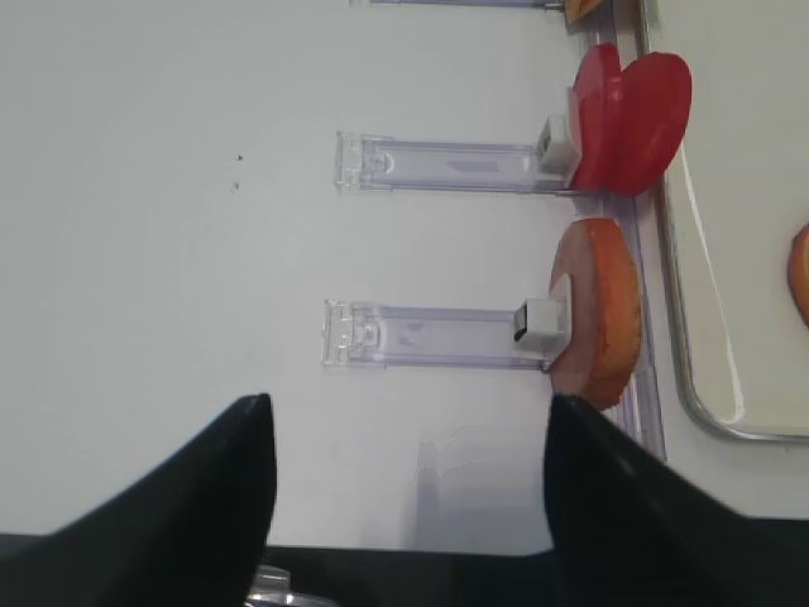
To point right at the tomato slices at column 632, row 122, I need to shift 13 centimetres to the right and 2 centimetres up.
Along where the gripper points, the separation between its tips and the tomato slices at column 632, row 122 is 25 centimetres.
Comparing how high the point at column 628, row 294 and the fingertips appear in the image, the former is higher.
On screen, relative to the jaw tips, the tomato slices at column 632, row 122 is higher.
